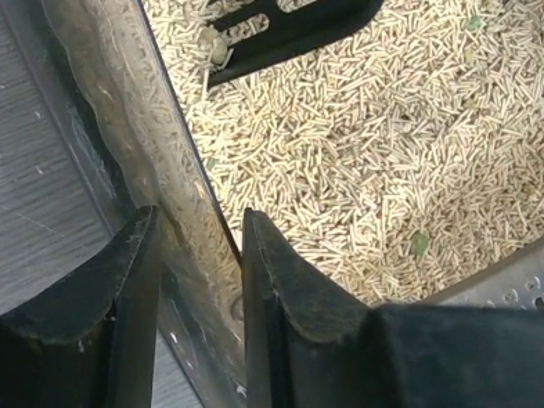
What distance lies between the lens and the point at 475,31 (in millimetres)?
256

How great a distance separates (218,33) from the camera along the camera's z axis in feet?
0.679

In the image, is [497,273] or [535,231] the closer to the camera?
[497,273]

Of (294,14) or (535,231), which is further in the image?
(535,231)

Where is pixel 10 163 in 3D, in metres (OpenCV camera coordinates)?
(-0.101, -0.015, 0.199)

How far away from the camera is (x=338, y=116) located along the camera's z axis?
0.230m

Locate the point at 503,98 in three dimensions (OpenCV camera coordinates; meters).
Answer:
(0.107, -0.049, 0.262)

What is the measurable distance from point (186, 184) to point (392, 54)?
137 mm

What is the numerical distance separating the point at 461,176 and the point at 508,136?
0.032 m

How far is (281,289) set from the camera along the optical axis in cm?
9.1

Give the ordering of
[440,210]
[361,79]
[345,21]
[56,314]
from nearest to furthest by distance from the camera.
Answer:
[56,314], [345,21], [361,79], [440,210]

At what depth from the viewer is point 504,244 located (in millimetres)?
268

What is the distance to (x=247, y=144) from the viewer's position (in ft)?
0.710

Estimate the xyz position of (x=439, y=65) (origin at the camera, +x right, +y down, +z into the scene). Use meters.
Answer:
(0.075, -0.063, 0.249)

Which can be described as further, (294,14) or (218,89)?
(218,89)

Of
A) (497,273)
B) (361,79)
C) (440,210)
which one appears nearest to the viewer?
(497,273)

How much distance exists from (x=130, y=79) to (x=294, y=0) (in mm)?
105

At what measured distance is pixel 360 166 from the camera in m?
0.234

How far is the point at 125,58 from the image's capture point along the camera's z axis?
5.02 inches

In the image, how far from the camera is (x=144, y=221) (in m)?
0.126

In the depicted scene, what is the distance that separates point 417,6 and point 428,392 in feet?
0.770

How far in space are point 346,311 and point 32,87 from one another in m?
0.167

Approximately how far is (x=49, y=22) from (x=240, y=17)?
0.268ft
